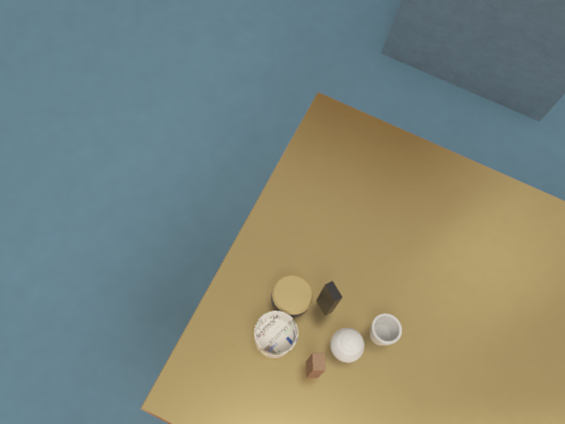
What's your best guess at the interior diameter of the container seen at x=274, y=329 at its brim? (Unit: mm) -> 83
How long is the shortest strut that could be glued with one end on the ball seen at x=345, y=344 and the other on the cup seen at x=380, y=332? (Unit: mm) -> 22
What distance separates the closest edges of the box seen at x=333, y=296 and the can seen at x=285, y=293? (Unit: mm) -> 11
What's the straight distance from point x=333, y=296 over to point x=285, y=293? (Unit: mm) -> 112
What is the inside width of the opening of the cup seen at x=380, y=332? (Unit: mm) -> 52
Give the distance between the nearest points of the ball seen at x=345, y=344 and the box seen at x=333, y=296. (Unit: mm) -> 42
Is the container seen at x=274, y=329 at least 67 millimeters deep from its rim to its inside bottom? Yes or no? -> No.
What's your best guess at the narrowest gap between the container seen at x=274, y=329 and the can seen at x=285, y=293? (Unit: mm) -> 7
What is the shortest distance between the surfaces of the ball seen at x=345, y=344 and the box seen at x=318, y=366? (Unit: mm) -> 28
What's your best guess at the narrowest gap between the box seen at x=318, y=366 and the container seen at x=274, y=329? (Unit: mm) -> 36
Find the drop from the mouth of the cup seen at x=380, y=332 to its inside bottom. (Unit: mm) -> 42
